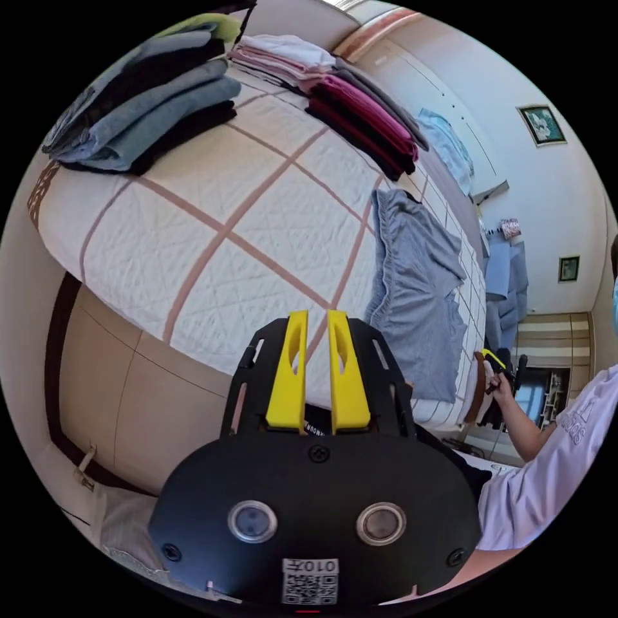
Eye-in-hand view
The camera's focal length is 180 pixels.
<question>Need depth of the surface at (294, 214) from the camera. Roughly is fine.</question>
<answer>About 26 centimeters</answer>
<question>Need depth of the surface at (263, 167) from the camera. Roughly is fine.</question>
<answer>About 24 centimeters</answer>
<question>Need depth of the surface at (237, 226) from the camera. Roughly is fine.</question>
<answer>About 22 centimeters</answer>
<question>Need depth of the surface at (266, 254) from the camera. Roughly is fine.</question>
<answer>About 24 centimeters</answer>
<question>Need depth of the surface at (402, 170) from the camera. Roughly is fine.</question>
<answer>About 37 centimeters</answer>
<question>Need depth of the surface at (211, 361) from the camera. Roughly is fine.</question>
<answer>About 23 centimeters</answer>
